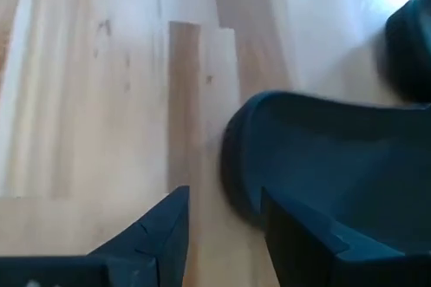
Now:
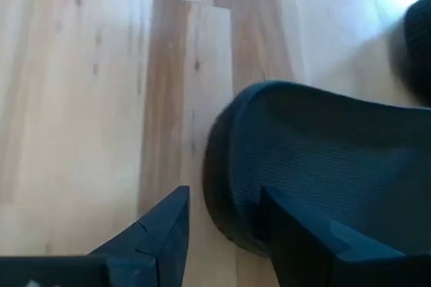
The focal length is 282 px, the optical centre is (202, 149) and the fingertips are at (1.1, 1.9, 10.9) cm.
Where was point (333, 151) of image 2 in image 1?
[326, 144]
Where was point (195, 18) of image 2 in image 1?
[205, 39]
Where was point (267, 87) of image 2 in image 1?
[268, 96]
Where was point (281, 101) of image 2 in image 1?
[282, 108]
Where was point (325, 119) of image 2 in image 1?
[318, 117]
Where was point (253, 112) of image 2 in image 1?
[259, 118]
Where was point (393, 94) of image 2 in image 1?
[377, 92]
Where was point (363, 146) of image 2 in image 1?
[352, 138]
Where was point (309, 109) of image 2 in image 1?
[304, 110]
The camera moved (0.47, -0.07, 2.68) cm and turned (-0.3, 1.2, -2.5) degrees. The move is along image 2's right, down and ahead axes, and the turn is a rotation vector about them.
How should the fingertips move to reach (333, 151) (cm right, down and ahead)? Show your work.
In image 1: (326, 144)
Lens distortion: small
With the camera's turn undone = (326, 144) rotated by (0.3, -1.2, 2.5) degrees = (319, 148)
Shift in x = 319 - 333 = -14 px
Pixels from centre = 319 - 202 = 117 px
Depth = (focal length * move right - pixels from centre * move ahead) / shift = (282 * 0.47 - 117 * 2.68) / (-14) = (132.54 - 313.56) / (-14) = -181.02 / (-14) = 12.9 cm
Right of the camera = (x - centre x) * depth / focal length = (333 - 202) * 12.9 / 282 = 6.0 cm
Down from the camera = (y - centre y) * depth / focal length = (151 - 149) * 12.9 / 282 = 0.1 cm
From the fingertips = (right, down, depth) - fingertips = (6.0, 0.1, 12.9) - (1.1, 1.9, 10.9) = (4.9, -1.8, 2.0) cm
Would the fingertips close on that exact spot? no
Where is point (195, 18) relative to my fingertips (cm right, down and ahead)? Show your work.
In image 1: (205, 39)
Lens distortion: small
With the camera's turn undone = (205, 39) rotated by (0.3, -1.2, 2.5) degrees = (204, 37)
Shift in y = 37 - 18 = 19 px
Pixels from centre = 37 - 149 = -112 px
Depth = (focal length * move down - pixels from centre * move ahead) / shift = (282 * (-0.07) - (-112) * 2.68) / 19 = (-19.74 - (-300.16)) / 19 = 280.42 / 19 = 14.8 cm
Right of the camera = (x - centre x) * depth / focal length = (195 - 202) * 14.8 / 282 = -0.4 cm
Down from the camera = (y - centre y) * depth / focal length = (18 - 149) * 14.8 / 282 = -6.9 cm
From the fingertips = (right, down, depth) - fingertips = (-0.4, -6.9, 14.8) - (1.1, 1.9, 10.9) = (-1.5, -8.8, 3.9) cm
Would the fingertips close on that exact spot? no
